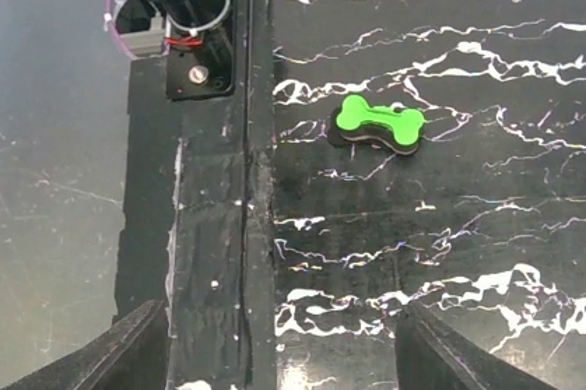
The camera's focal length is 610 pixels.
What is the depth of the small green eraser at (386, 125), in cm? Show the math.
Actual span ≈ 7.9 cm
Edges: (335, 113), (422, 135)
Span in pixels = sqrt((422 - 335)^2 + (135 - 113)^2) = 90 px
Distance = focal length * actual span / span in pixels = 610 * 7.9 / 90 = 53.5 cm
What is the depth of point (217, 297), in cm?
53.7
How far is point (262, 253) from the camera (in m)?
0.541
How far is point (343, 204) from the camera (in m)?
0.535
